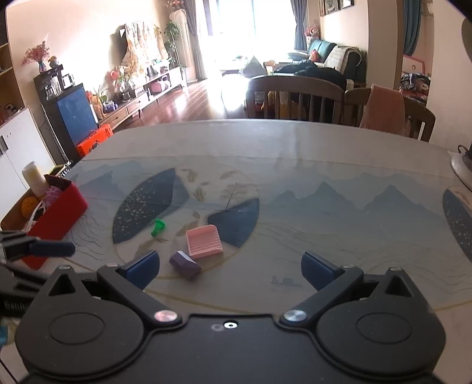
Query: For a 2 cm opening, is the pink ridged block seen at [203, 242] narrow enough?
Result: no
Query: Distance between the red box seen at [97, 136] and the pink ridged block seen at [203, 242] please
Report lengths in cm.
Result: Around 236.4 cm.
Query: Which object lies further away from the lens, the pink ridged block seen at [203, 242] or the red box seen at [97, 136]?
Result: The red box is deeper.
